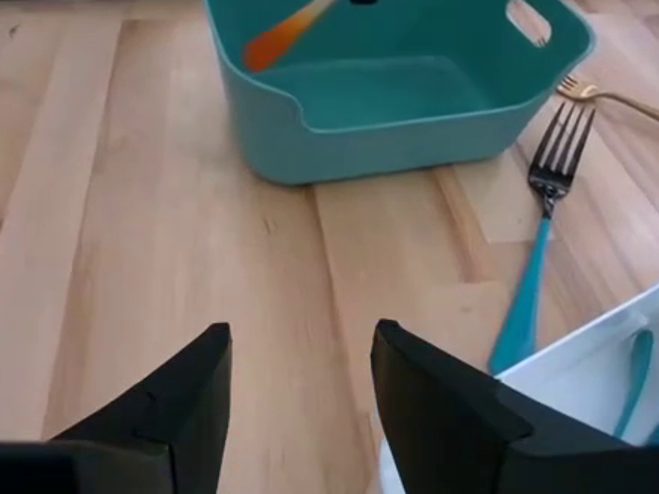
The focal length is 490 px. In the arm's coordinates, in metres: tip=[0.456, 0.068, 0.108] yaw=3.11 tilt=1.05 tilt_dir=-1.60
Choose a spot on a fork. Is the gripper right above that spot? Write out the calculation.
Fork: pixel (559, 149)
Going straight down, the gripper lands at: (286, 479)
Gap right in the picture ~ 0.189 m
Gap up in the picture ~ 0.205 m
Picture right, in the arm's axes = (cos(yaw), sin(yaw)) = (cos(3.11), sin(3.11)) = (-1.000, 0.032)
Picture up, in the arm's axes = (-sin(yaw), cos(yaw)) = (-0.032, -1.000)
Move = gap right * picture right + gap up * picture up = 0.189 * (-1.000, 0.032) + 0.205 * (-0.032, -1.000) = (-0.196, -0.199) m
Target = tip + move = (0.456, 0.068) + (-0.196, -0.199) = (0.260, -0.131) m
Distance to move = sqrt((-0.196)**2 + (-0.199)**2) = 0.279 m
Lined up (within 0.02 m)? 0.279 >= 0.02, so no
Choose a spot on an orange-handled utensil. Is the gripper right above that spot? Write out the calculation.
Orange-handled utensil: pixel (272, 42)
Going straight down, the gripper lands at: (286, 479)
Gap right in the picture ~ -0.004 m
Gap up in the picture ~ 0.271 m
Picture right, in the arm's axes = (cos(yaw), sin(yaw)) = (cos(3.11), sin(3.11)) = (-1.000, 0.032)
Picture up, in the arm's axes = (-sin(yaw), cos(yaw)) = (-0.032, -1.000)
Move = gap right * picture right + gap up * picture up = -0.004 * (-1.000, 0.032) + 0.271 * (-0.032, -1.000) = (-0.005, -0.271) m
Target = tip + move = (0.456, 0.068) + (-0.005, -0.271) = (0.451, -0.203) m
Distance to move = sqrt((-0.005)**2 + (-0.271)**2) = 0.271 m
Lined up (within 0.02 m)? 0.271 >= 0.02, so no
